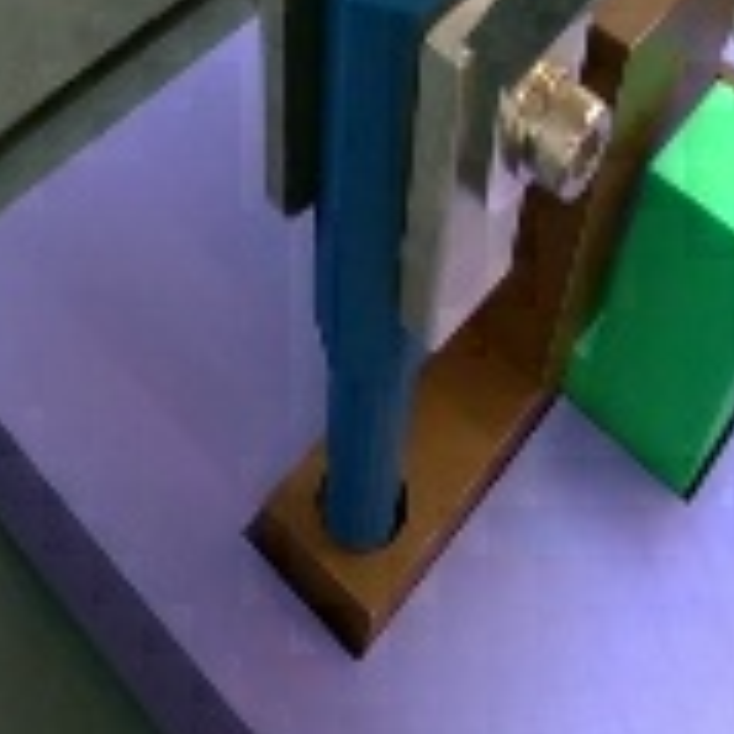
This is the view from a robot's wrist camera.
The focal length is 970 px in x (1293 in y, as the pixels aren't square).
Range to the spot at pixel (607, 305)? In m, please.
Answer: 0.223m.
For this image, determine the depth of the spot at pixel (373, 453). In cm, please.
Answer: 17.7cm.
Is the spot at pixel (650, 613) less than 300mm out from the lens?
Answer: Yes
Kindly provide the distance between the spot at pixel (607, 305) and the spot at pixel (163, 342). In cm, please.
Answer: My estimate is 10.4cm.
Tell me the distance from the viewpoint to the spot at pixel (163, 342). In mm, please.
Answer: Estimated at 232mm.
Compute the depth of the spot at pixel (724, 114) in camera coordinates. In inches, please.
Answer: 8.0in from the camera.
